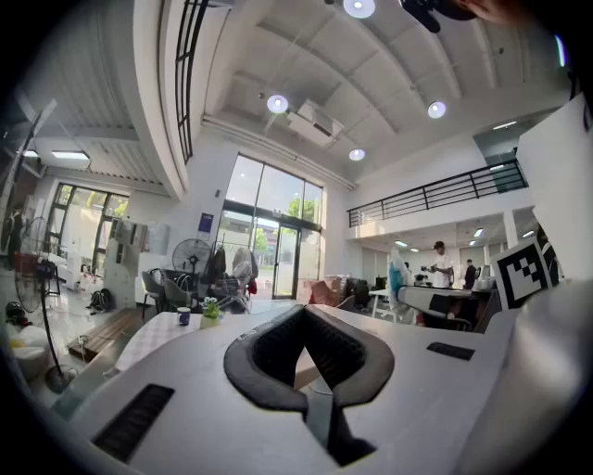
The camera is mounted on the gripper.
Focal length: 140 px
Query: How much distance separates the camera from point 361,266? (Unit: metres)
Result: 6.13
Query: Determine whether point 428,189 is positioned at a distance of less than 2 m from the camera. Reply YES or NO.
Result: NO
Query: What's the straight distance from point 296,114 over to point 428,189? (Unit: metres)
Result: 4.70
